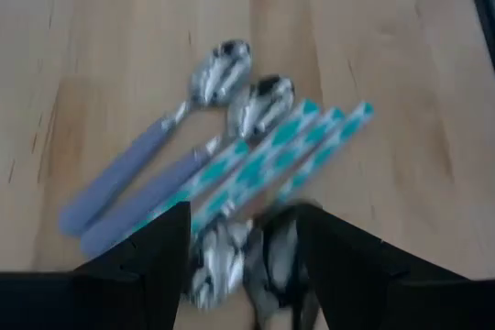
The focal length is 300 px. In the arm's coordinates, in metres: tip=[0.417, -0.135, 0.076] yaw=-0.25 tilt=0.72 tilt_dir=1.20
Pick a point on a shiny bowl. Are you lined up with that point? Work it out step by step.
Shiny bowl: at (215, 266)
Spot straight below the gripper: (229, 241)
Error right in the image ~ -0.008 m
Error up in the image ~ -0.014 m
Image right, in the arm's axes = (cos(yaw), sin(yaw)) = (cos(-0.25), sin(-0.25)) = (0.969, -0.247)
Image up, in the arm's axes = (-sin(yaw), cos(yaw)) = (0.247, 0.969)
Move = error right * image right + error up * image up = -0.008 * (0.969, -0.247) + (-0.014) * (0.247, 0.969) = (-0.011, -0.012) m
Goal = tip + move = (0.417, -0.135) + (-0.011, -0.012) = (0.406, -0.147) m
Distance to move = sqrt((-0.011)**2 + (-0.012)**2) = 0.016 m
Lined up (within 0.02 m)? 0.016 < 0.02, so yes
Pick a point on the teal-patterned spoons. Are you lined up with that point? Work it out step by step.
Teal-patterned spoons: at (293, 151)
Spot straight below the gripper: (229, 241)
Error right in the image ~ 0.041 m
Error up in the image ~ 0.056 m
Image right, in the arm's axes = (cos(yaw), sin(yaw)) = (cos(-0.25), sin(-0.25)) = (0.969, -0.247)
Image up, in the arm's axes = (-sin(yaw), cos(yaw)) = (0.247, 0.969)
Move = error right * image right + error up * image up = 0.041 * (0.969, -0.247) + 0.056 * (0.247, 0.969) = (0.054, 0.044) m
Goal = tip + move = (0.417, -0.135) + (0.054, 0.044) = (0.471, -0.091) m
Distance to move = sqrt(0.054**2 + 0.044**2) = 0.070 m
Lined up (within 0.02 m)? 0.070 >= 0.02, so no
